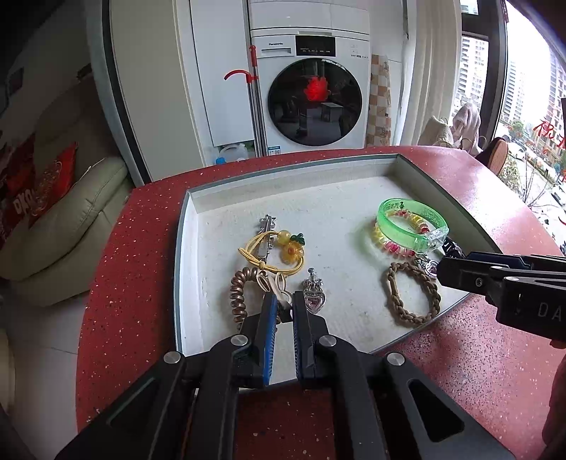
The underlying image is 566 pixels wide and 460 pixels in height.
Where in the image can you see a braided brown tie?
[414,294]

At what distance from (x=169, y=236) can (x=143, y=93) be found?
703 mm

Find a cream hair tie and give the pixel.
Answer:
(279, 288)

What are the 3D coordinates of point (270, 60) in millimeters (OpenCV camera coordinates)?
(-66, -814, 729)

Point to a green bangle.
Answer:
(410, 226)

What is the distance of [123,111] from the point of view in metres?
0.542

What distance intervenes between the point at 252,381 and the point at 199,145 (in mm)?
860

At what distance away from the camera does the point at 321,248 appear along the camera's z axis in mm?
198

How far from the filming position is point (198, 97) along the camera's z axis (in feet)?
2.649

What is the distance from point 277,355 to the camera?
135 millimetres

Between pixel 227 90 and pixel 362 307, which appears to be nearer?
pixel 362 307

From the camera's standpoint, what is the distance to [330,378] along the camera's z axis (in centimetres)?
6.4

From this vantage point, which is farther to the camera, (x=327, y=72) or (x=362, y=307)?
(x=327, y=72)

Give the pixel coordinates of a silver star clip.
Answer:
[267,226]

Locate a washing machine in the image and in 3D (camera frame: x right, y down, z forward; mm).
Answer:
(311, 88), at (127, -738, 861)

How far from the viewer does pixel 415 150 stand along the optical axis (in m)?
0.352

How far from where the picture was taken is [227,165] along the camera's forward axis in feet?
1.085

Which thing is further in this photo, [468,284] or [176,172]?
[176,172]

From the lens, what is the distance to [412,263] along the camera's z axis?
177 millimetres

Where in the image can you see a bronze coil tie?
(241, 294)

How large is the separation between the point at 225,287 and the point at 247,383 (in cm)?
11.8

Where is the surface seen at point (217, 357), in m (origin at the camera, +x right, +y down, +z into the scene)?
(-0.024, 0.041, 0.068)

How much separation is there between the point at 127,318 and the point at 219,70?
105.7cm
